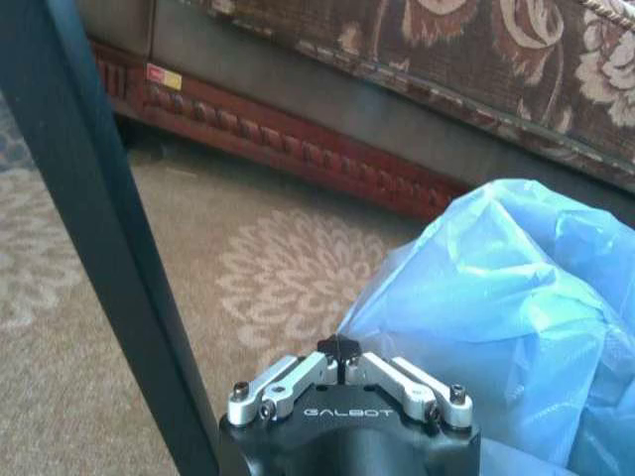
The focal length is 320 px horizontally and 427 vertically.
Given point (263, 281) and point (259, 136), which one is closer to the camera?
point (263, 281)

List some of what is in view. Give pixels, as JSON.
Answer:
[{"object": "bag", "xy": [515, 326]}]

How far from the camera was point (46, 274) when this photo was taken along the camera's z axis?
0.39 meters

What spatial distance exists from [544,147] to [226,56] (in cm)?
58.9

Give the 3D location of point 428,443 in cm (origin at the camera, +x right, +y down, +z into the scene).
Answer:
(3.7, 5.3, 11.3)

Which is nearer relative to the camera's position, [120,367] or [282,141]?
[120,367]

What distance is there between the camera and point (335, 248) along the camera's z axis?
654 mm

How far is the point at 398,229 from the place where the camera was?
832 mm

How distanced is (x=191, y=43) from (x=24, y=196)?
1.010ft

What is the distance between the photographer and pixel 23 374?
308 millimetres

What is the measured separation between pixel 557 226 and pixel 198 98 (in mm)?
550

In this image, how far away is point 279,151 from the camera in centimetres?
62.0

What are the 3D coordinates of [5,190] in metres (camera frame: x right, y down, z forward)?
(-0.463, -0.056, 0.469)

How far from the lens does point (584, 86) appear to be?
551 millimetres

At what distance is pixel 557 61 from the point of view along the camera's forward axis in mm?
534

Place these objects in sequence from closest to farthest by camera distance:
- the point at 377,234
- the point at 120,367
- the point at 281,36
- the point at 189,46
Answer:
1. the point at 120,367
2. the point at 281,36
3. the point at 189,46
4. the point at 377,234

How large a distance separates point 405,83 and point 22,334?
55.7 centimetres

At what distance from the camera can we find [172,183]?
2.058 feet
